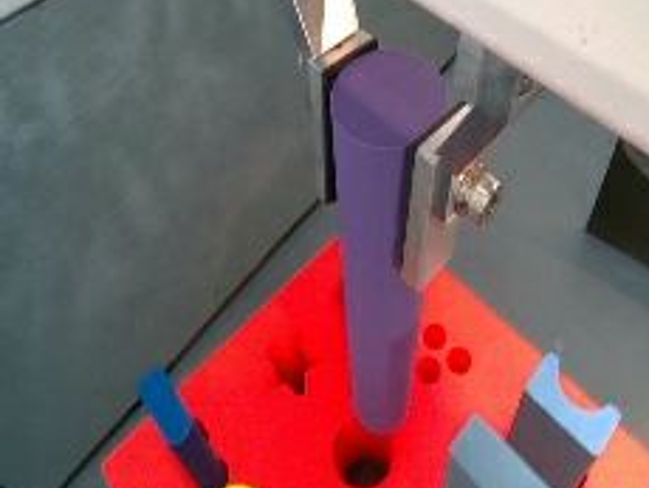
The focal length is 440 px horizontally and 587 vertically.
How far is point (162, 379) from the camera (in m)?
0.228
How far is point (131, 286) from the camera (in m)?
0.335
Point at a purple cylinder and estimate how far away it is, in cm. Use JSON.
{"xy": [382, 102], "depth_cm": 12.7}
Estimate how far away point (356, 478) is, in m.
0.301
